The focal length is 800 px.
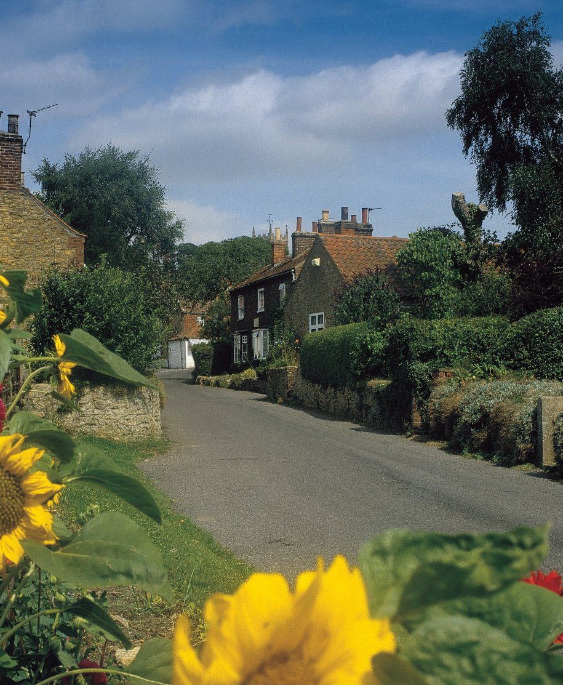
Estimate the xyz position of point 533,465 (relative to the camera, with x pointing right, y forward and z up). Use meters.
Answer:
(4.13, 13.11, -2.02)

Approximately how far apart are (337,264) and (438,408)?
16.6 m

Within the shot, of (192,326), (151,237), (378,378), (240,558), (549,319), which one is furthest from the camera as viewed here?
(192,326)

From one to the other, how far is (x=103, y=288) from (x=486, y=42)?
19218mm

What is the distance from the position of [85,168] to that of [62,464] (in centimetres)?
4245

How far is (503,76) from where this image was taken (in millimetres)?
28835

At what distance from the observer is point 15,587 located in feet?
6.65

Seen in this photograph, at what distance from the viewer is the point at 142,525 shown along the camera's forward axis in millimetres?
7485

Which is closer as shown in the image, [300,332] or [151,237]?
[300,332]

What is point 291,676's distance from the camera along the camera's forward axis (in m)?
0.54

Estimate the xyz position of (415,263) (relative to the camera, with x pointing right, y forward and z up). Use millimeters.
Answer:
(4343, 26419, 2549)

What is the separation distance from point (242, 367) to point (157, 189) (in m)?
11.2

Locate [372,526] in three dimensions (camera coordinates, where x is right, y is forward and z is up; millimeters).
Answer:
(988, 8592, -1997)

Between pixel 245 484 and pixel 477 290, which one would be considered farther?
pixel 477 290

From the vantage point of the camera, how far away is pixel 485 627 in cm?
51

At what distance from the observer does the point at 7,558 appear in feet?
4.55

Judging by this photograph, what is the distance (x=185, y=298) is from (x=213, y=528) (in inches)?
2427

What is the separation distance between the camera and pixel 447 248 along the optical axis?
87.1 ft

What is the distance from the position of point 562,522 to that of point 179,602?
17.7ft

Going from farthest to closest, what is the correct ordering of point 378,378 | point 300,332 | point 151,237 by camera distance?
point 151,237
point 300,332
point 378,378

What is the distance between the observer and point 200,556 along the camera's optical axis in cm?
662

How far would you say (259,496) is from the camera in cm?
1055

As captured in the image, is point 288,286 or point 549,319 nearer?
point 549,319
